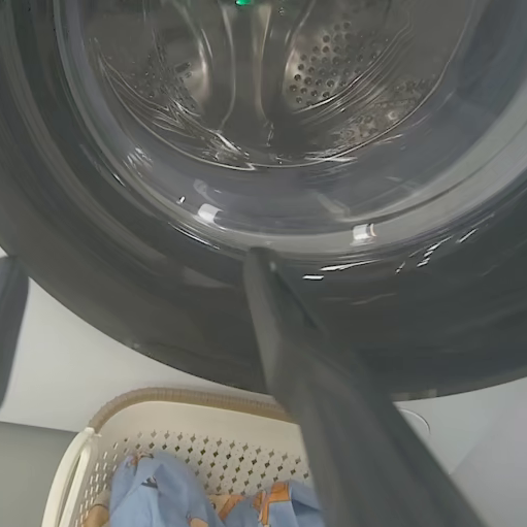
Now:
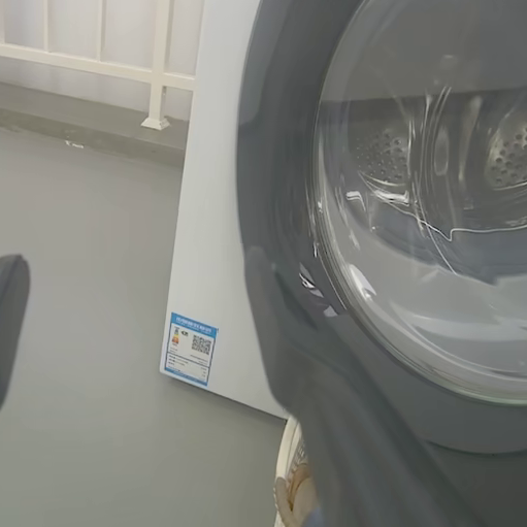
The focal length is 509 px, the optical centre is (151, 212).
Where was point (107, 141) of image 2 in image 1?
out of view
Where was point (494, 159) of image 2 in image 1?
[292, 76]
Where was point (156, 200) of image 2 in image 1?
out of view
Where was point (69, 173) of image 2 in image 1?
out of view
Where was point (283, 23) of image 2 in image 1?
out of view
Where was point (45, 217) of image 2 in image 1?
out of view
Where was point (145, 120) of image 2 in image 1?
out of view
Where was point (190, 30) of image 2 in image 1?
out of view
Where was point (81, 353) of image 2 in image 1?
out of view
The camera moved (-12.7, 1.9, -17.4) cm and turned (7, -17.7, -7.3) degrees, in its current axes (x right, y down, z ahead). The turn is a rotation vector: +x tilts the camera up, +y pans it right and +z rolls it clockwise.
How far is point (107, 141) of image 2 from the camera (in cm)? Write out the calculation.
Same point in image 1: out of view, so can't triangulate
Estimated depth ≈ 155.2 cm
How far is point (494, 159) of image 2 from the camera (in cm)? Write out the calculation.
Same point in image 1: (292, 76)
Lens distortion: small
With the camera's turn undone = (292, 76) rotated by (-7, 17.7, 7.3) degrees = (493, 158)
Shift in x = 493 - 494 = -1 px, too small to triangulate
Estimated depth ≈ 50.2 cm
